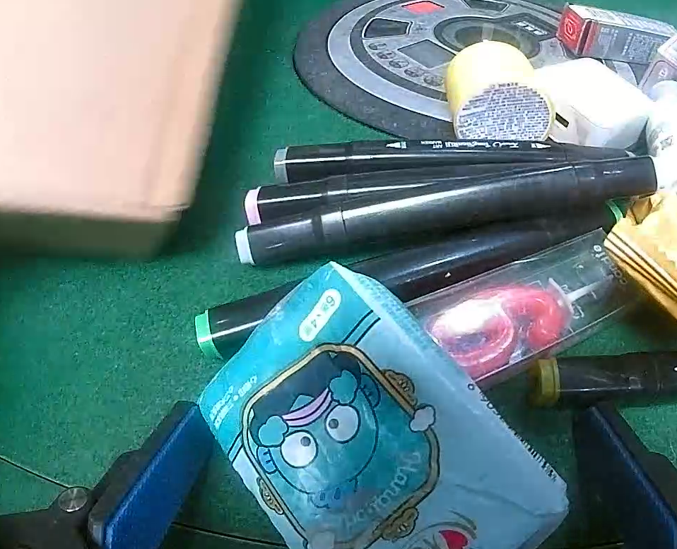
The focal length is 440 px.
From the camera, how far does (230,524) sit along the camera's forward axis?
0.330 ft

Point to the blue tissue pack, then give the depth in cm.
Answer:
[381, 463], 7.8 cm

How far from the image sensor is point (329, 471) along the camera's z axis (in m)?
0.082

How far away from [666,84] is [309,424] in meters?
0.212

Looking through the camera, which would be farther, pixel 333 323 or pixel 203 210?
pixel 203 210

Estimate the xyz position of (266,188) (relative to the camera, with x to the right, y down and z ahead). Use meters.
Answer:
(-0.024, -0.029, 0.143)

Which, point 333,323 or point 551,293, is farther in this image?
point 551,293

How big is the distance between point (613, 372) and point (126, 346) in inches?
5.91

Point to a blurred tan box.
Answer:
(27, 39)

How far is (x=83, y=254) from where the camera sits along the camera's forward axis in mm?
159

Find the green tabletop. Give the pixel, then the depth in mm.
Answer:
(34,343), 139 mm

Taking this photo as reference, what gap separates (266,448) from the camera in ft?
0.296

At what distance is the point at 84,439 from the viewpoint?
11.7 centimetres

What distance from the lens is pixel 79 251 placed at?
0.517 ft

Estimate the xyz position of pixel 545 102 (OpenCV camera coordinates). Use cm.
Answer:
(7.5, -6.5, 13.9)

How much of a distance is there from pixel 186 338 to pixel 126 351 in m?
0.023

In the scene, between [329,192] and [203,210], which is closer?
[329,192]

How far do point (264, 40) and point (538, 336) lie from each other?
0.784ft

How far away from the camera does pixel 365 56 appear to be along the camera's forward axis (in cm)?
21.7

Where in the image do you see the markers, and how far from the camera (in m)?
[444,202], 0.127 m

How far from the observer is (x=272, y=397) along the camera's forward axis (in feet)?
0.306
